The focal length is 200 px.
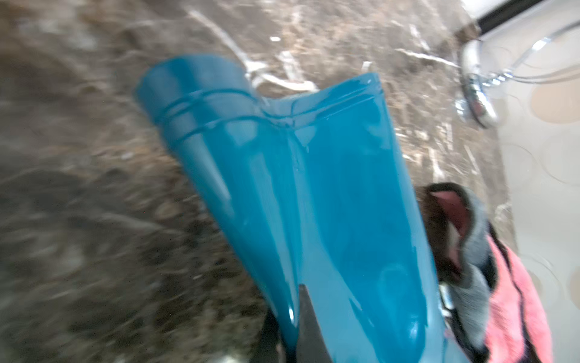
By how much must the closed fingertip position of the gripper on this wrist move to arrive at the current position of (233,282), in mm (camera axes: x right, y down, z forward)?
(-29, 0, 12)

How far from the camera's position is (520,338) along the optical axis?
200 mm

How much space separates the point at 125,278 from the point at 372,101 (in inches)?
6.78

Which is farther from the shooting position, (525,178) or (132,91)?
(525,178)

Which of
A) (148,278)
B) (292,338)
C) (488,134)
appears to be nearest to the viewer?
(292,338)

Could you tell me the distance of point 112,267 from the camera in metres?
0.084

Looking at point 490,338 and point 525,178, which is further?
point 525,178

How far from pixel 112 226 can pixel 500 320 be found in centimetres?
33.1

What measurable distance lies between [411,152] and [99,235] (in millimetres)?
260

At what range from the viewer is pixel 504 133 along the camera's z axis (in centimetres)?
45.7

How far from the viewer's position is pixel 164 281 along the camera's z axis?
0.302ft

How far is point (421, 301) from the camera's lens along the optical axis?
0.135 m

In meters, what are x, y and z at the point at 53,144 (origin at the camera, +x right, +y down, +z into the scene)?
(-0.093, -0.014, 0.080)

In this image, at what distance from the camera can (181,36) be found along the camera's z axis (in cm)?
11.2

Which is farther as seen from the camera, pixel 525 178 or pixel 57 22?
pixel 525 178

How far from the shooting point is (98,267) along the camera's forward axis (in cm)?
8.2

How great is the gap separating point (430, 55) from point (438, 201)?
201mm

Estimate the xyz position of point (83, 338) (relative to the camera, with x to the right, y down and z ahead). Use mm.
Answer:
(-78, 56, 77)

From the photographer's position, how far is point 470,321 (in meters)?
0.188

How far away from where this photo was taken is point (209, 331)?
0.323ft

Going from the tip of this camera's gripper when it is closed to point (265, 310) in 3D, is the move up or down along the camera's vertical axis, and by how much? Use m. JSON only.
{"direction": "down", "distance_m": 0.018}

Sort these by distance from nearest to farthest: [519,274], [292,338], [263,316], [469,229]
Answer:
[292,338] < [263,316] < [469,229] < [519,274]

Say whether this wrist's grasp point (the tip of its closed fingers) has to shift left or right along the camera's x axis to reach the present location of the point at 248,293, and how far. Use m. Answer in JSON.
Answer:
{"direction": "left", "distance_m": 0.021}

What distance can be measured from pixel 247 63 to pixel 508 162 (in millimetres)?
607

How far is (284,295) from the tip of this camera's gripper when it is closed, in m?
0.019

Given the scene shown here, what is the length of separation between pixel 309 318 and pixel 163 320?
67 mm

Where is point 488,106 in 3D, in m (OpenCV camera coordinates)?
(0.333, -0.115, 0.335)
